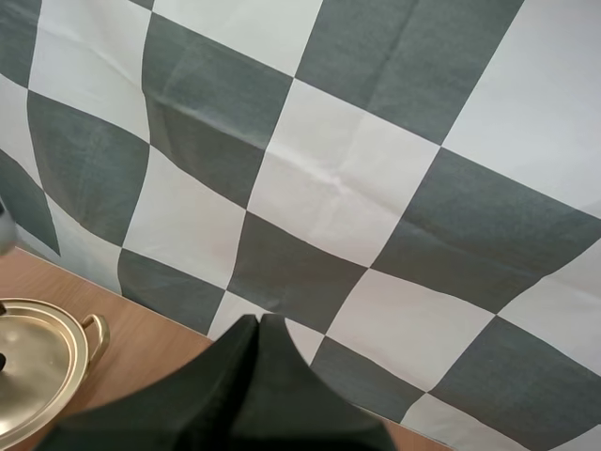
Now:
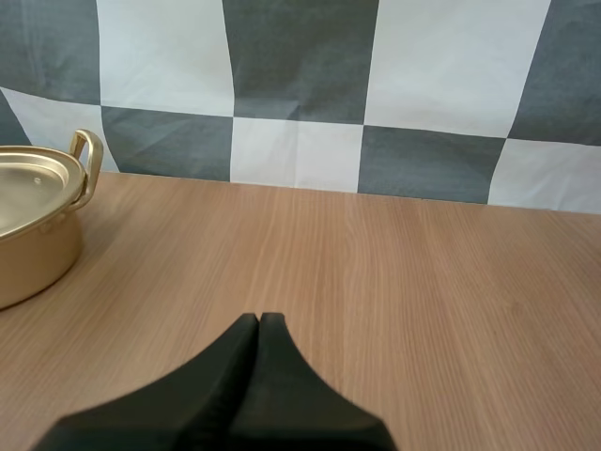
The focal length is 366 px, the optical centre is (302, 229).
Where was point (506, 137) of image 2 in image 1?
[426, 392]
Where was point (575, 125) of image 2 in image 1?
[476, 407]
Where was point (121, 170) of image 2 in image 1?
[123, 294]
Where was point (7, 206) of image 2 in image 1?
[22, 396]
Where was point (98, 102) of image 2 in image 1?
[120, 245]
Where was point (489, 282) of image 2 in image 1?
out of view
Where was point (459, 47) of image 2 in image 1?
[409, 327]
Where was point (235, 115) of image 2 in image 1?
[227, 289]
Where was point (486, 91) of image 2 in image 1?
[421, 360]
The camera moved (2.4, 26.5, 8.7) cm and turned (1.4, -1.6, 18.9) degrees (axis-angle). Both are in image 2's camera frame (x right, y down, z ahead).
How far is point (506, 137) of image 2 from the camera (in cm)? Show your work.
In image 1: (426, 392)
Lens distortion: small
Corrected for the turn = (426, 392) rotated by (-1.4, 1.6, -18.9) degrees = (487, 353)
Shift in y = 353 - 137 = 216 px
Pixels from centre = 353 - 229 = 124 px
Depth = (focal length * move down - pixels from centre * move ahead) / shift = (366 * 26.5 - 124 * 8.7) / 216 = (9699 - 1078.8) / 216 = 8620.2 / 216 = 39.9 cm
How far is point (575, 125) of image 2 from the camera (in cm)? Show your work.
In image 1: (476, 407)
Lens distortion: small
Corrected for the turn = (476, 407) rotated by (-1.4, 1.6, -18.9) degrees = (542, 351)
Shift in y = 351 - 125 = 226 px
Pixels from centre = 351 - 229 = 122 px
Depth = (focal length * move down - pixels from centre * move ahead) / shift = (366 * 26.5 - 122 * 8.7) / 226 = (9699 - 1061.4) / 226 = 8637.6 / 226 = 38.2 cm
